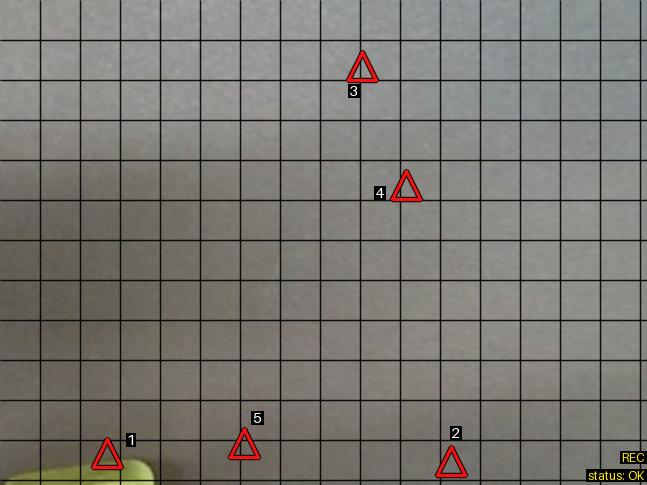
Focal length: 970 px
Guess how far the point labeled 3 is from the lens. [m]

0.144

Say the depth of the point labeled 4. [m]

0.148

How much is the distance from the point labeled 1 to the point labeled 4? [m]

0.062

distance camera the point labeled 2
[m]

0.158

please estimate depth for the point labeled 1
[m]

0.148

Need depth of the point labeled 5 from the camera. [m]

0.151

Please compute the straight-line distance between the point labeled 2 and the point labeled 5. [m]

0.033

